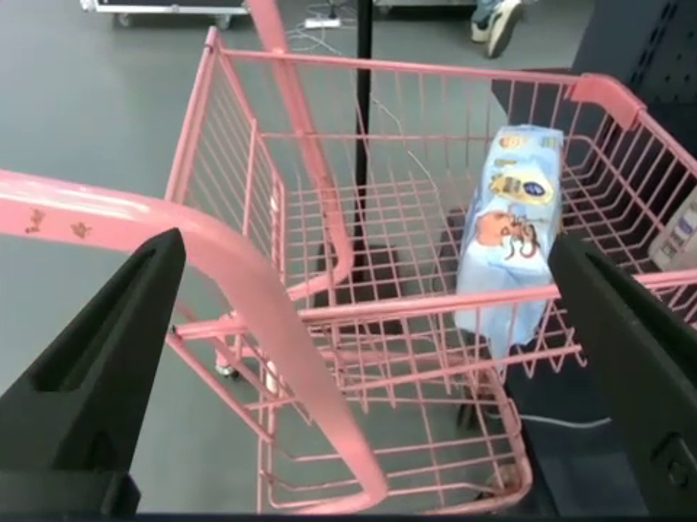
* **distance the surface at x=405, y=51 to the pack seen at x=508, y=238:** 1897 mm
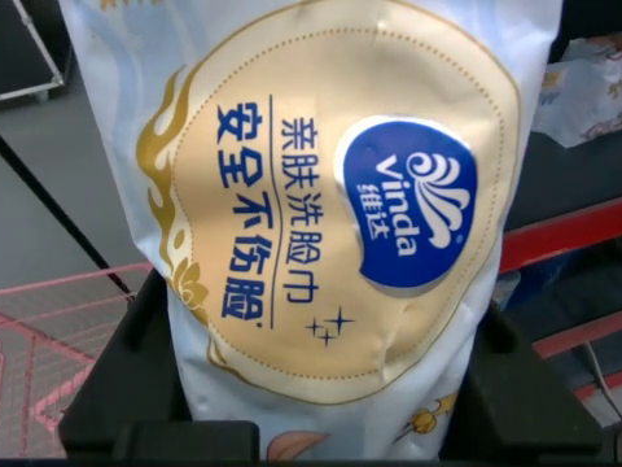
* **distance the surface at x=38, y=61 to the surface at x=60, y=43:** 171 mm
